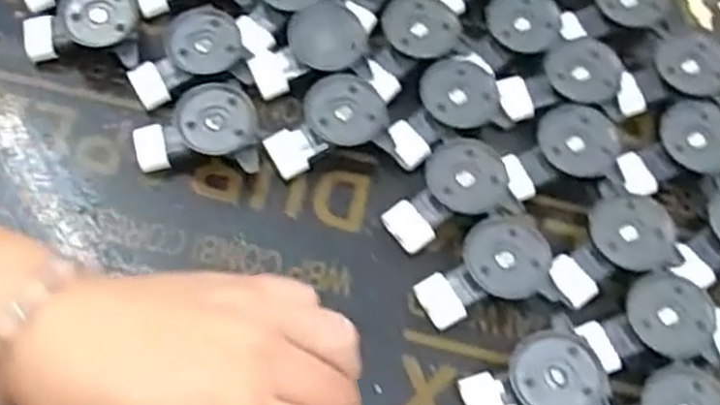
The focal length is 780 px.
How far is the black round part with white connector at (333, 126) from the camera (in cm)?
43.5
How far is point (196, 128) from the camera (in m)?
0.413
